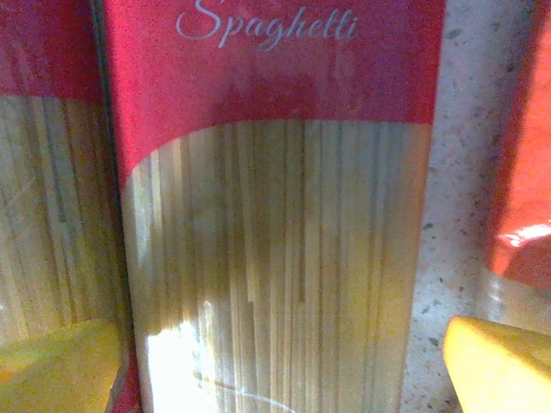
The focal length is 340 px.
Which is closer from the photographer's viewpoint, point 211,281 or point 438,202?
point 211,281

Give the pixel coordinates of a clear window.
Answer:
(275, 216)

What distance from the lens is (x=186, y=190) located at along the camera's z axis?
76 millimetres

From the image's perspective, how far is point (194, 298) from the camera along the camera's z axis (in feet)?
0.269

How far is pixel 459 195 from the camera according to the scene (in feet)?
0.358

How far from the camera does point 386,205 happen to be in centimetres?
7.8

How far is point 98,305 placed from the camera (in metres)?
0.091

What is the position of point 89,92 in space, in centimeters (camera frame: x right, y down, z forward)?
(-4.8, -3.0, 8.5)

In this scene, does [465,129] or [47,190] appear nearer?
[47,190]

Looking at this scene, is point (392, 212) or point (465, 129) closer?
point (392, 212)

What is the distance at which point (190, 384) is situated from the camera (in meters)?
0.088

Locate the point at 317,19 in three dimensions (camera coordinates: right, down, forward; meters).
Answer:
(0.008, -0.038, 0.066)

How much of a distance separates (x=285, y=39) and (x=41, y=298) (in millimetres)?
85

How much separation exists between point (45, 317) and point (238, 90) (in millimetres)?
75

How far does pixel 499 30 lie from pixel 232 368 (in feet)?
0.400

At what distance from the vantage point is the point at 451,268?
0.115m

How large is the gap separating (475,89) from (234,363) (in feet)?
0.346

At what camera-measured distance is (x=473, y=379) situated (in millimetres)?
81
